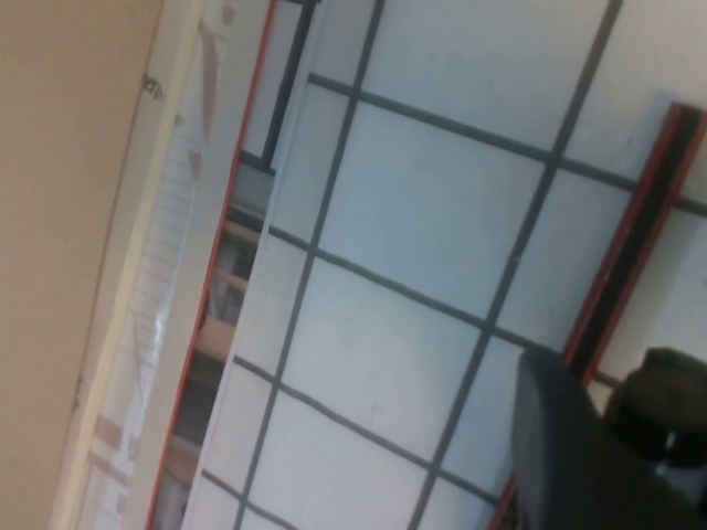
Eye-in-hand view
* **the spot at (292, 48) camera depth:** 6 in.
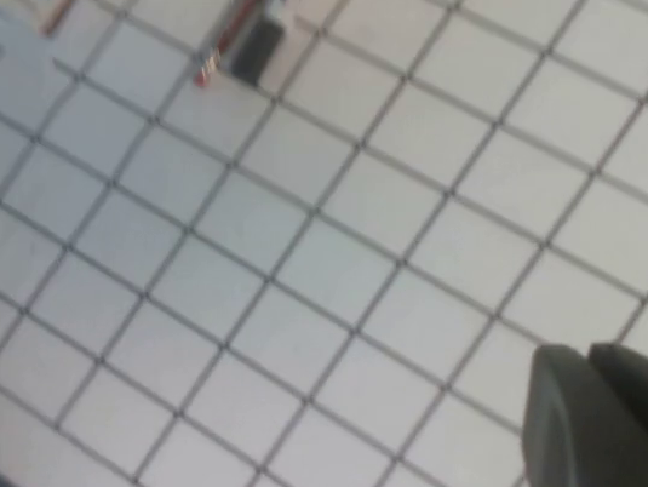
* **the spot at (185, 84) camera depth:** 14 in.
